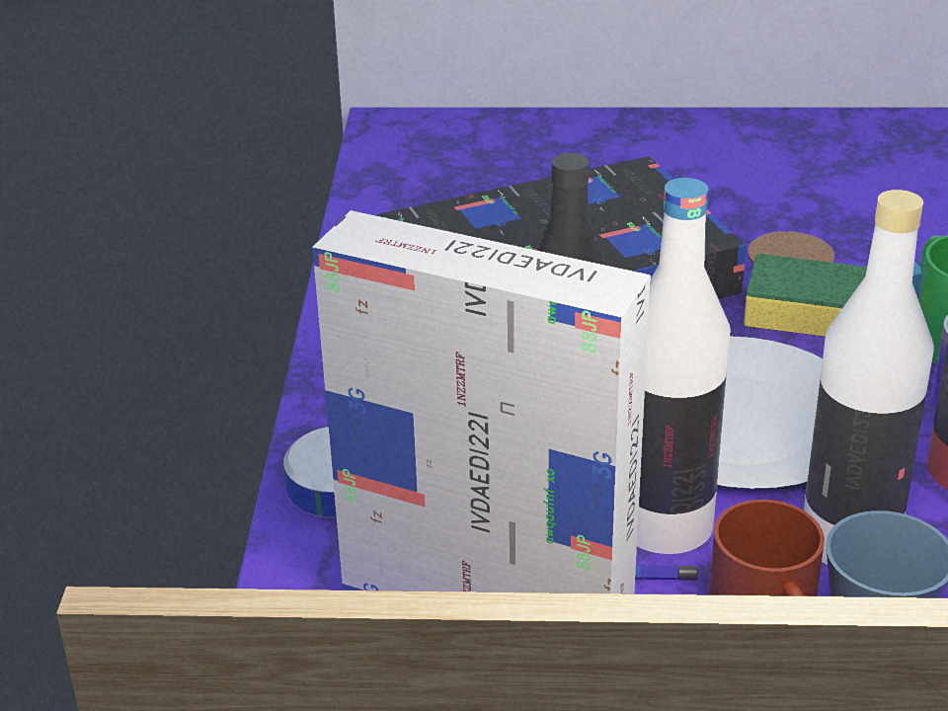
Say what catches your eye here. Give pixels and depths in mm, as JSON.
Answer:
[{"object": "box", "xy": [480, 412], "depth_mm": 1053}, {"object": "bottle", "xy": [681, 383], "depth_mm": 1151}]

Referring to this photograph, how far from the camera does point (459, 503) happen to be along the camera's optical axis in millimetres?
1106

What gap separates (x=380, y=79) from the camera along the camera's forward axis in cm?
188.7

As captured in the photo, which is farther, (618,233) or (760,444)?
(618,233)

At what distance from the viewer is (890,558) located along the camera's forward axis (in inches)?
46.18

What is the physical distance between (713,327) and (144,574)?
1.30m

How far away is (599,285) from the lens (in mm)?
992

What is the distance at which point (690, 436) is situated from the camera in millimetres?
1180

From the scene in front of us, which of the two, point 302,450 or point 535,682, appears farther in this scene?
point 302,450

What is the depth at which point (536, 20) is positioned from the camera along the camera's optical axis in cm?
183.7

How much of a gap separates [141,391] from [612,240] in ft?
4.16

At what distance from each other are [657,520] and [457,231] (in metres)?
0.44

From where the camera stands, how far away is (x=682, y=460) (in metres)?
1.19

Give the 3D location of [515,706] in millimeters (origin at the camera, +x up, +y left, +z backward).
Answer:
(-182, -22, -830)

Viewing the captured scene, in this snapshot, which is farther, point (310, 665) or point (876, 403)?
point (876, 403)

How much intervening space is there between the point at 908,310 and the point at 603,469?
10.00 inches

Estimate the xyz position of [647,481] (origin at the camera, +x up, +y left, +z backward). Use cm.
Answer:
(-9.5, -13.1, -121.0)

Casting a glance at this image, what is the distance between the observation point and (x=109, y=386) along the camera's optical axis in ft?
8.55
